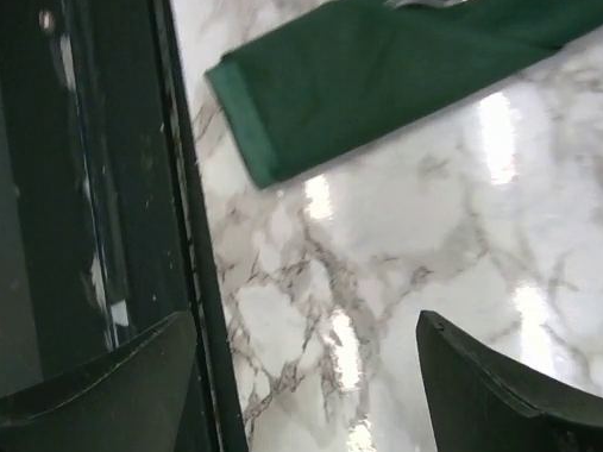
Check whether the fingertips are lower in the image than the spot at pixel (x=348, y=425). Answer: No.
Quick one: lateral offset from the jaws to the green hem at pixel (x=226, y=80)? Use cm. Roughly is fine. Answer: Probably 5 cm left.
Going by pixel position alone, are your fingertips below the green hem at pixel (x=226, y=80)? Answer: Yes.
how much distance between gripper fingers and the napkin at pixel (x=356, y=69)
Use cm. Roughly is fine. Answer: My estimate: 16 cm.
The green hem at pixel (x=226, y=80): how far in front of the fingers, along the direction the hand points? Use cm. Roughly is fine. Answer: Estimated 16 cm.
